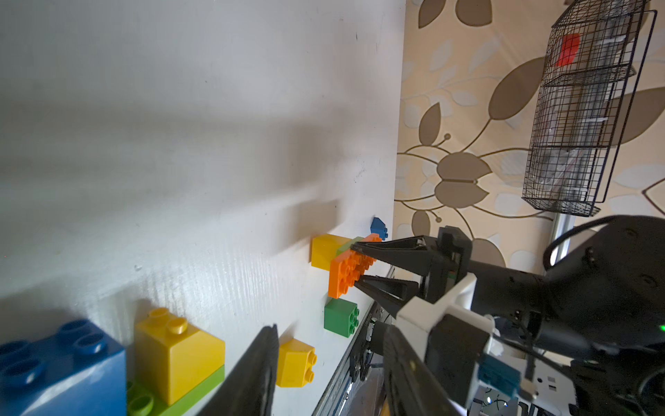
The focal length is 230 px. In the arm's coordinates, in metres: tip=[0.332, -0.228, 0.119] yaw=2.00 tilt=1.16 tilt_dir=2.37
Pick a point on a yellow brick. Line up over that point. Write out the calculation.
Yellow brick: pixel (176, 355)
Spot straight below the gripper: (177, 288)
Error right in the picture ≈ -0.021 m
Error up in the picture ≈ -0.016 m
Picture right, in the arm's axes = (cos(yaw), sin(yaw)) = (cos(2.00), sin(2.00)) = (-0.416, 0.909)
Picture up, in the arm's axes = (-sin(yaw), cos(yaw)) = (-0.909, -0.416)
Move = error right × picture right + error up × picture up = -0.021 × (-0.416, 0.909) + (-0.016) × (-0.909, -0.416) = (0.023, -0.012) m
Target = tip + move = (0.332, -0.228) + (0.023, -0.012) = (0.355, -0.240) m
Distance to move = √(0.023² + (-0.012)²) = 0.026 m
Already lined up (within 0.02 m)? 0.026 ≥ 0.02, so no
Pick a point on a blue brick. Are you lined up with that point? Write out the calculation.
Blue brick: pixel (61, 367)
Spot straight below the gripper: (177, 288)
Error right in the picture ≈ -0.054 m
Error up in the picture ≈ 0.003 m
Picture right, in the arm's axes = (cos(yaw), sin(yaw)) = (cos(2.00), sin(2.00)) = (-0.416, 0.909)
Picture up, in the arm's axes = (-sin(yaw), cos(yaw)) = (-0.909, -0.416)
Move = error right × picture right + error up × picture up = -0.054 × (-0.416, 0.909) + 0.003 × (-0.909, -0.416) = (0.020, -0.050) m
Target = tip + move = (0.332, -0.228) + (0.020, -0.050) = (0.352, -0.278) m
Distance to move = √(0.020² + (-0.050)²) = 0.054 m
Lined up (within 0.02 m)? 0.054 ≥ 0.02, so no
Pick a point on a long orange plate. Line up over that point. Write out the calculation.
Long orange plate: pixel (345, 273)
Spot straight below the gripper: (177, 288)
Error right in the picture ≈ 0.131 m
Error up in the picture ≈ -0.030 m, ignoring height (the point only appears above the landing spot because of the viewpoint)
Picture right, in the arm's axes = (cos(yaw), sin(yaw)) = (cos(2.00), sin(2.00)) = (-0.416, 0.909)
Picture up, in the arm's axes = (-sin(yaw), cos(yaw)) = (-0.909, -0.416)
Move = error right × picture right + error up × picture up = 0.131 × (-0.416, 0.909) + (-0.030) × (-0.909, -0.416) = (-0.027, 0.132) m
Target = tip + move = (0.332, -0.228) + (-0.027, 0.132) = (0.305, -0.096) m
Distance to move = √((-0.027)² + 0.132²) = 0.135 m
Already lined up (within 0.02 m)? 0.135 ≥ 0.02, so no
